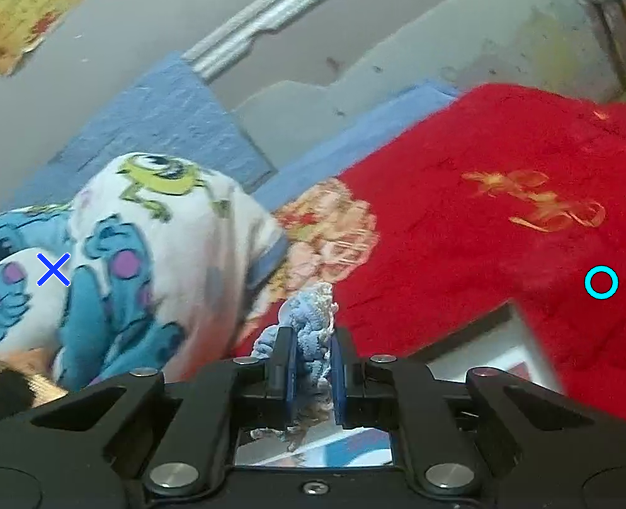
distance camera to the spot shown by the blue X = 0.555 metres.
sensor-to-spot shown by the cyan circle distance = 0.264 metres.
